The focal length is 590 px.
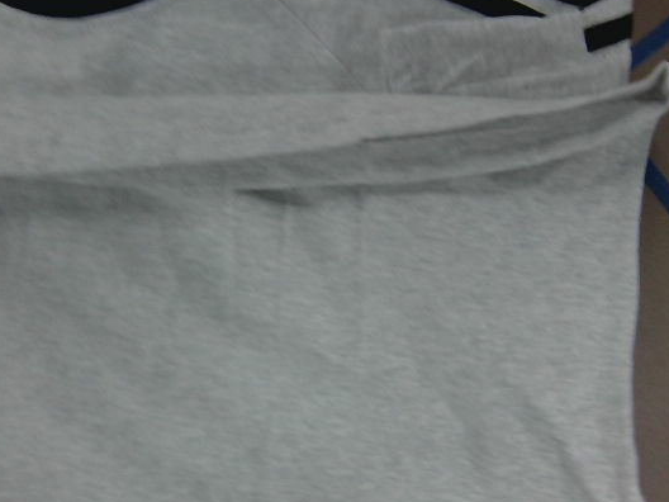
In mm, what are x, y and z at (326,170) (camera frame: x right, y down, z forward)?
(-4, -40, 290)

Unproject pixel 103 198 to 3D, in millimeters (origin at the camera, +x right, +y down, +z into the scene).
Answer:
(-114, -26, 293)

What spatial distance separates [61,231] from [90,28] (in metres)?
0.102

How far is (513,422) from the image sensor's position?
0.293 m

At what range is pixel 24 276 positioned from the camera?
0.964 feet

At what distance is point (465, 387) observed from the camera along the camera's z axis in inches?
11.49

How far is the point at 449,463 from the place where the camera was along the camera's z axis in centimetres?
29.1

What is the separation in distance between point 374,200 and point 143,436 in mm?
163

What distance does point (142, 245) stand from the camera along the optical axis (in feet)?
0.966

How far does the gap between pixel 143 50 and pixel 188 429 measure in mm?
190

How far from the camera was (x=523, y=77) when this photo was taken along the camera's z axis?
0.981ft

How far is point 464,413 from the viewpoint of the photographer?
0.292 metres

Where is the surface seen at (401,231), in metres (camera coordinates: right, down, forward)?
(0.034, -0.010, 0.295)

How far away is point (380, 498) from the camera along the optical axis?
29.0cm

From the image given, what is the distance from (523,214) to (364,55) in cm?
11.6

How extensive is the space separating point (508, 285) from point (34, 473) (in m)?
0.251

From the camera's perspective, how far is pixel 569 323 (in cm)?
29.7

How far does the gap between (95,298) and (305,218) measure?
0.365 feet
